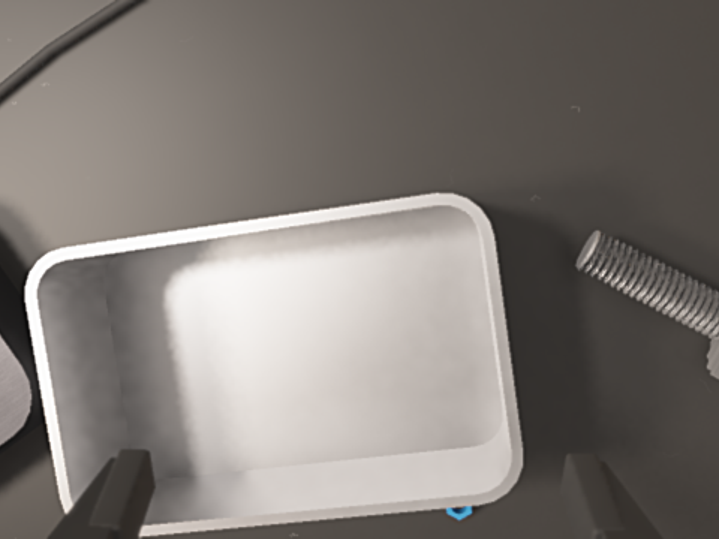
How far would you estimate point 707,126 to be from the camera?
0.277 m

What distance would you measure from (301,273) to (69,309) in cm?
8.8

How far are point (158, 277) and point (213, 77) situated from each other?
83 mm

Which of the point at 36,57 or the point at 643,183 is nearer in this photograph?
the point at 643,183

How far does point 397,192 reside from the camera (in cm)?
29.4

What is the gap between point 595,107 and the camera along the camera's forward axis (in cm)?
28.2

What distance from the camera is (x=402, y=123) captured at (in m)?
0.292

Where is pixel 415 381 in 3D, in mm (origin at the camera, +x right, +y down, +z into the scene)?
(22, 44, 296)

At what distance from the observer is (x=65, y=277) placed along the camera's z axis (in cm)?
27.8

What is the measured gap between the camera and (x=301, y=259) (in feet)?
0.979

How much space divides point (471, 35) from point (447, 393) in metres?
0.138

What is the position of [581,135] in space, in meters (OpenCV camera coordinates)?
(0.084, -0.050, 0.284)

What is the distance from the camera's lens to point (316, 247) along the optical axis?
11.70 inches

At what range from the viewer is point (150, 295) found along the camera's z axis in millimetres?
308

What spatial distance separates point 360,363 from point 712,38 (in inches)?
7.04

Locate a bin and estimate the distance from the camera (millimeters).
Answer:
[285,364], 303 millimeters
